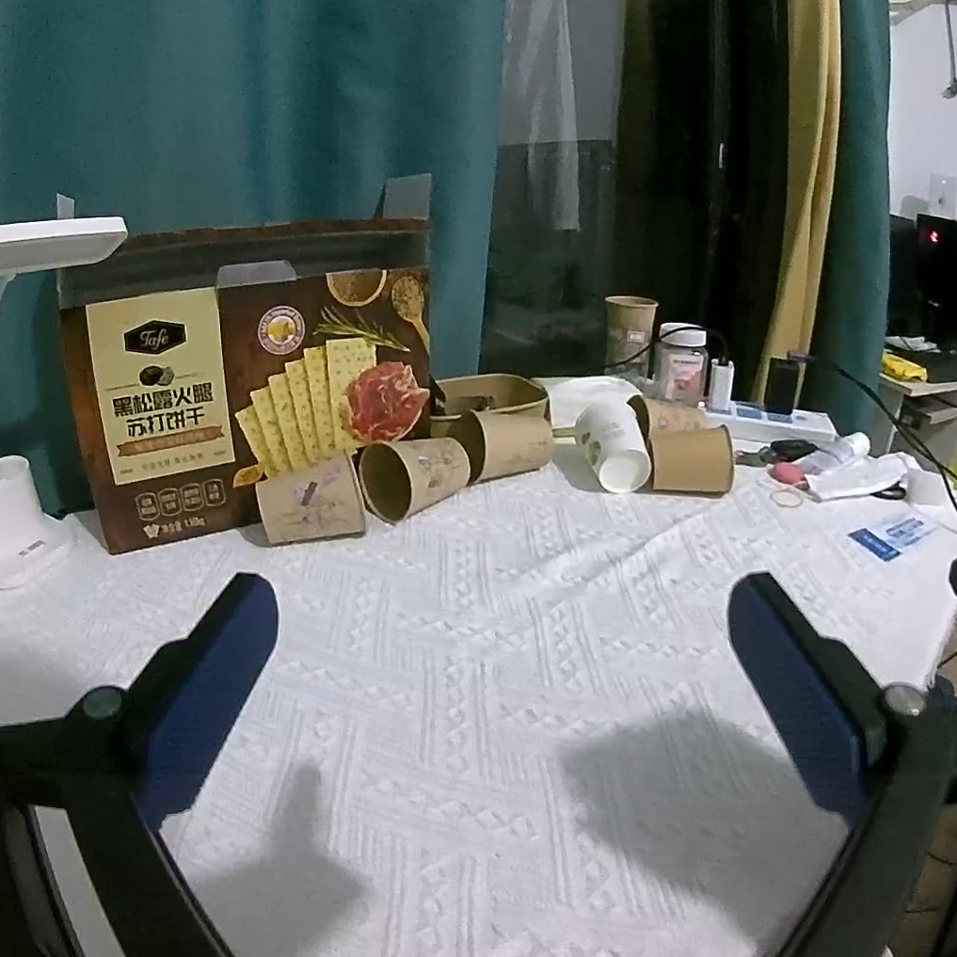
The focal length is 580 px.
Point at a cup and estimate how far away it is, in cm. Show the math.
Position in the image: (609, 438)
Edge pixels: (597, 402), (627, 491)
Span in pixels = √((627 − 597)² + (491 − 402)²) = 94 px
Real span ≈ 10.2 cm
Distance = focal length × real span ÷ span in pixels = 580 × 10.2 ÷ 94 = 62.9 cm
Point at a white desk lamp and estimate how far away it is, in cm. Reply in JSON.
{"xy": [13, 539], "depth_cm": 36.8}
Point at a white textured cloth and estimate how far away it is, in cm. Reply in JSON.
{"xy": [504, 764], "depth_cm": 27.6}
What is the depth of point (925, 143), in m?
1.566
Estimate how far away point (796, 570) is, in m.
0.444
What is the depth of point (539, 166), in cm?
150.6
